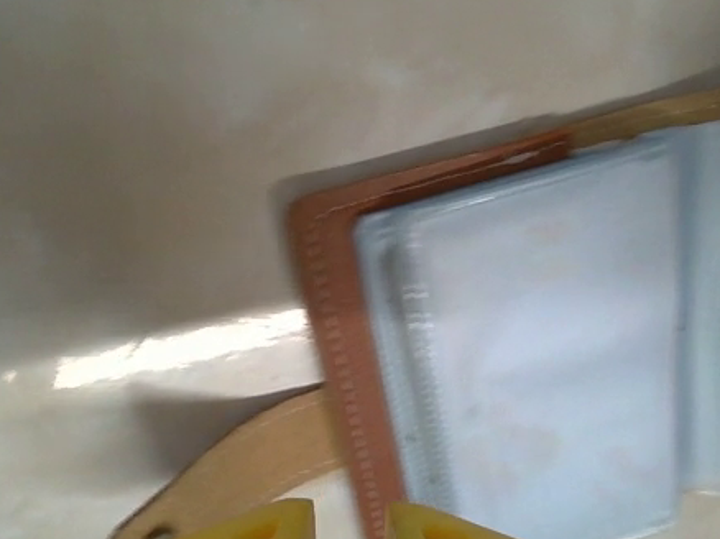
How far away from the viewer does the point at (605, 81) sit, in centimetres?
13.0cm
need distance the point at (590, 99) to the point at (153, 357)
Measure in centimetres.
10.0cm
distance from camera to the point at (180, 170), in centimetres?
11.4cm
